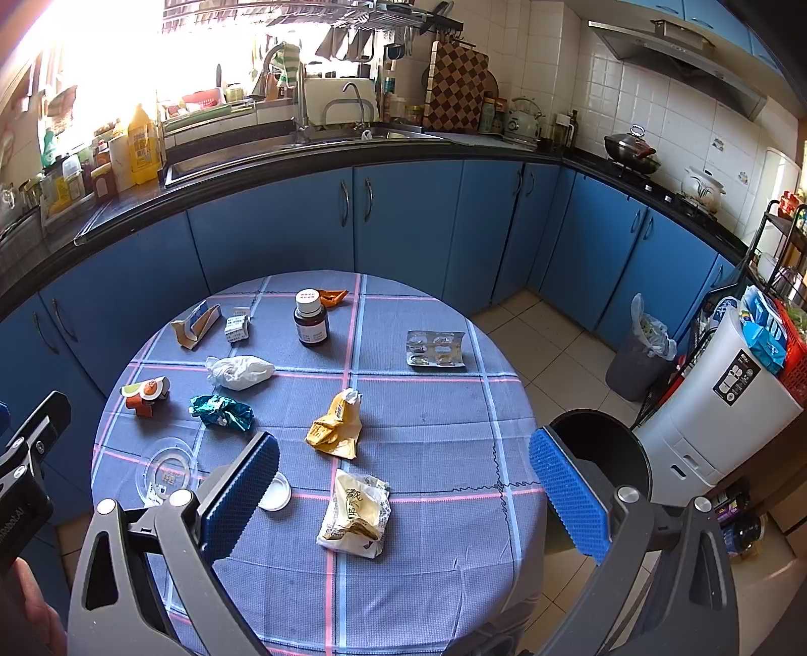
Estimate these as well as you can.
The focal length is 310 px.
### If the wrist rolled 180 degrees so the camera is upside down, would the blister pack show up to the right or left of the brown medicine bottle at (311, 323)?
Left.

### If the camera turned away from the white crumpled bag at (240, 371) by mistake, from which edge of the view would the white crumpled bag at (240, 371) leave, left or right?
Left.

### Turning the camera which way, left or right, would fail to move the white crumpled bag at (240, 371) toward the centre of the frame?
Right.

